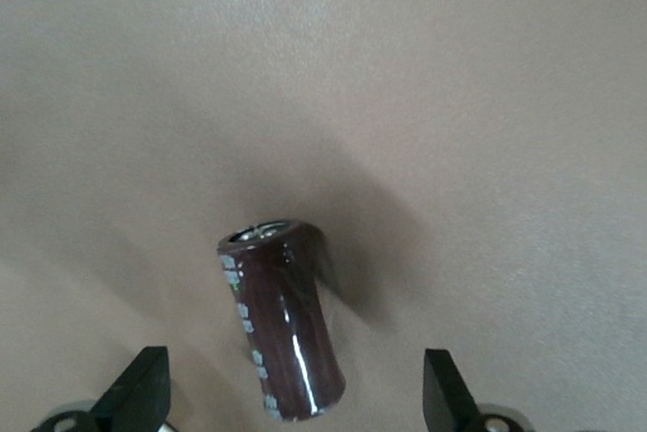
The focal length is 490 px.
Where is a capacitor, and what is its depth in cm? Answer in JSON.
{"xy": [282, 320], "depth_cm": 15.4}
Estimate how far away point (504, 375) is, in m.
0.181
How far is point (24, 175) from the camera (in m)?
0.180
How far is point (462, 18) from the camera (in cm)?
16.0
